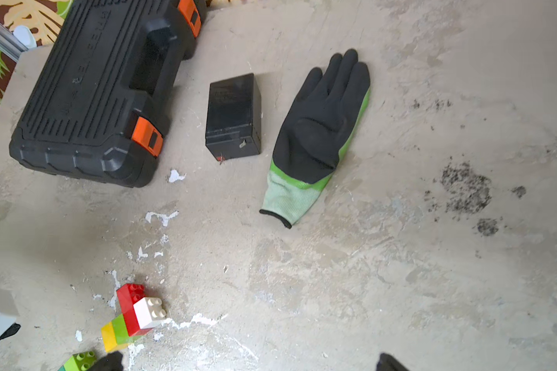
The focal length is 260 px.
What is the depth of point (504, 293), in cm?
26.1
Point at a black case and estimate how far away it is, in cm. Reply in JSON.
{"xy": [125, 39], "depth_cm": 43.2}
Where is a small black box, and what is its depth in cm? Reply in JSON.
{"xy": [233, 111], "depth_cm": 36.2}
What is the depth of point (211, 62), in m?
0.47
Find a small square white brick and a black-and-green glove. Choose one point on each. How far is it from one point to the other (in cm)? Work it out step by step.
Small square white brick: pixel (148, 310), depth ≈ 34.2 cm
Black-and-green glove: pixel (331, 99), depth ≈ 35.0 cm
Offset across the image ≈ 35.7 cm
Depth offset = 35.0 − 34.2 = 0.8 cm
Straight-line distance = √(offset across the image² + depth offset²) = √(35.7² + 0.8²) = 35.7 cm
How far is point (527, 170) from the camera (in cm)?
28.1
